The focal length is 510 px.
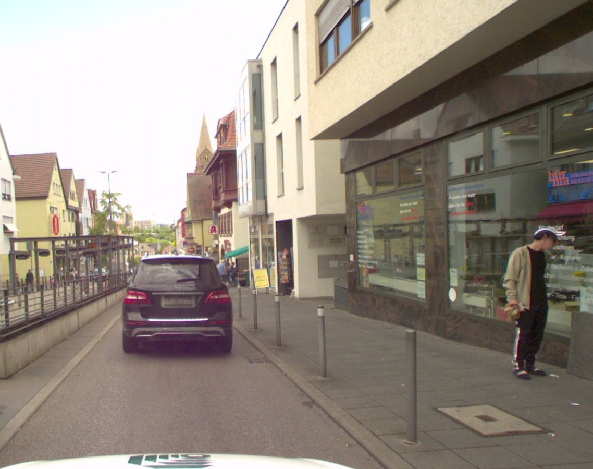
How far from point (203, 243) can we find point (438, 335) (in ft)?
201

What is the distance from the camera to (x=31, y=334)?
709cm

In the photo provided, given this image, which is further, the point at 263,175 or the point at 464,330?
the point at 263,175

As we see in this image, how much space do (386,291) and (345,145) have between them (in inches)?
152

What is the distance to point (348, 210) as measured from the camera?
13.5 m

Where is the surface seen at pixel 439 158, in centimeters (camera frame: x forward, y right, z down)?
(946, 221, -122)

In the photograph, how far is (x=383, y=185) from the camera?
13.7m

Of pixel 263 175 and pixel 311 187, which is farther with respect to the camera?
pixel 263 175

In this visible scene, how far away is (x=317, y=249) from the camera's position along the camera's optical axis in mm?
18878

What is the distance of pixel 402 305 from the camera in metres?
10.9

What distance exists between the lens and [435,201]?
31.4 feet

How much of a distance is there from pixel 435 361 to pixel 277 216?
1432 centimetres

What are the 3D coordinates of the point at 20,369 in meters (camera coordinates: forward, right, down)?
(6.45, -3.93, 1.91)

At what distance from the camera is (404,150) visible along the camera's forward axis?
1049 centimetres

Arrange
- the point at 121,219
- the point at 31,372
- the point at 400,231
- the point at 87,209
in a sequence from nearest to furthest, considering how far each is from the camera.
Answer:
the point at 31,372 < the point at 400,231 < the point at 121,219 < the point at 87,209

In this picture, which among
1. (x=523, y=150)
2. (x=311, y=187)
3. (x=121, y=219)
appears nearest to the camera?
(x=523, y=150)

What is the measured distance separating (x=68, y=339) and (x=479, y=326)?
729cm

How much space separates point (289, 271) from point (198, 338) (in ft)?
43.9

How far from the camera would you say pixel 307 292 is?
61.7 feet

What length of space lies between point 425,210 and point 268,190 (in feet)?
45.1

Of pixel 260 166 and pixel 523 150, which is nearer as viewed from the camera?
pixel 523 150

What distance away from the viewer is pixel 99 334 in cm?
1029

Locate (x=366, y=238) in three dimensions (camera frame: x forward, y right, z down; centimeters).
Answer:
(1319, 153, 12)
